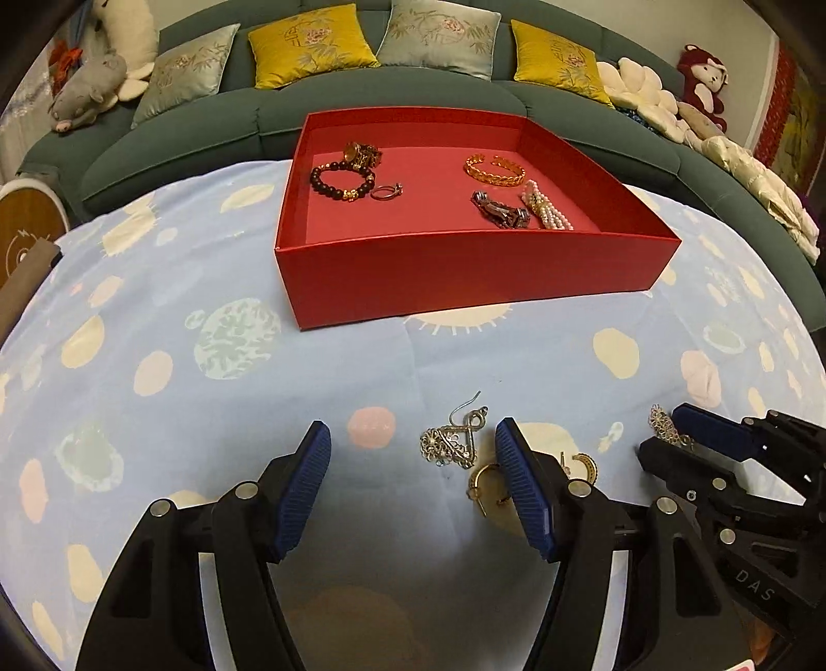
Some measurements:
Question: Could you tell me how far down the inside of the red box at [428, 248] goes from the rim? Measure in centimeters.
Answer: about 5cm

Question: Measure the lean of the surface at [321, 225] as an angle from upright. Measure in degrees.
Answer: about 87 degrees

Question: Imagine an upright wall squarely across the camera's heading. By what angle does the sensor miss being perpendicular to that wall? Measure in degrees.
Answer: about 37 degrees

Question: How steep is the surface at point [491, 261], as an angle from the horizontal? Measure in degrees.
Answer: about 89 degrees

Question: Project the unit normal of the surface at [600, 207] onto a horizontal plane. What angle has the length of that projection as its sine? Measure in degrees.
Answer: about 90 degrees

